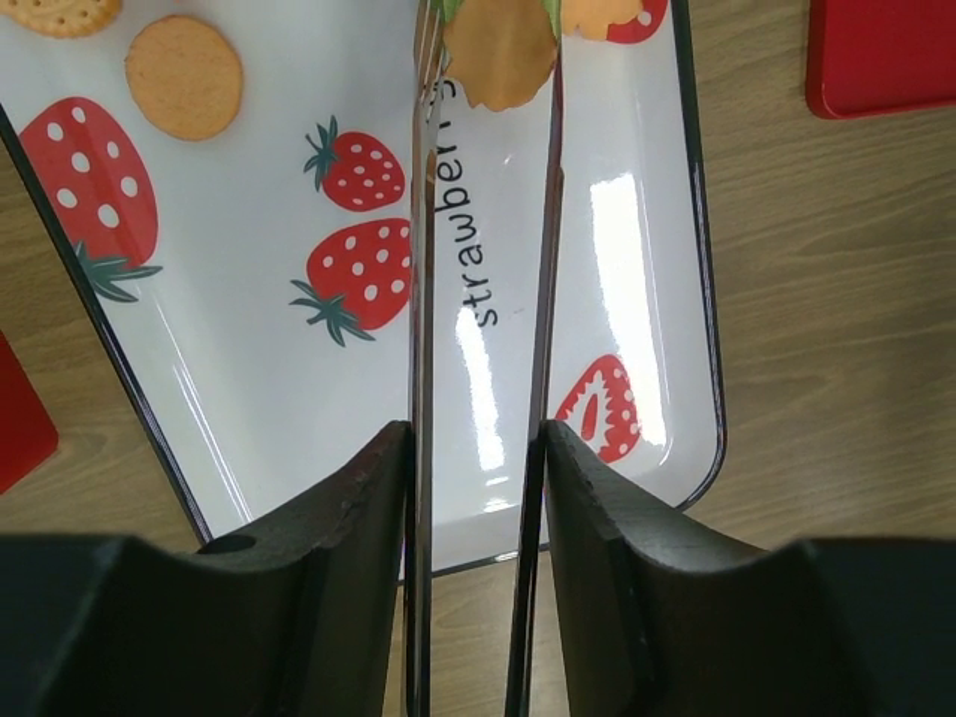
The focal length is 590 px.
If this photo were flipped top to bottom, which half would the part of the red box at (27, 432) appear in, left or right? Left.
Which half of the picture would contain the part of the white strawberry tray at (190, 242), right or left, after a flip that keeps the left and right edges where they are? Left.
